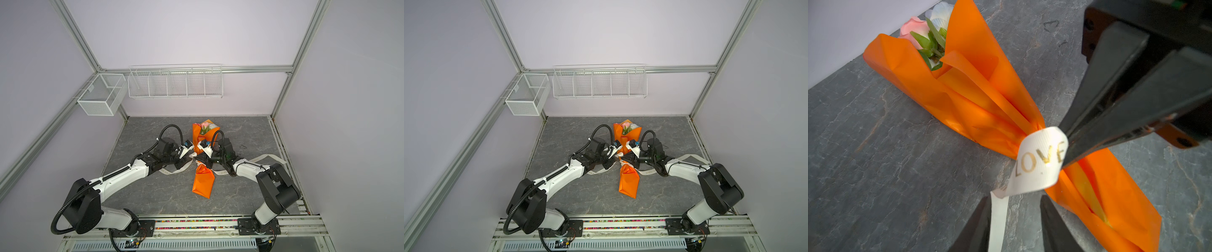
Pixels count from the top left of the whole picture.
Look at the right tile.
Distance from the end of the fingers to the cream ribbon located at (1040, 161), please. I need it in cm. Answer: 4.4 centimeters
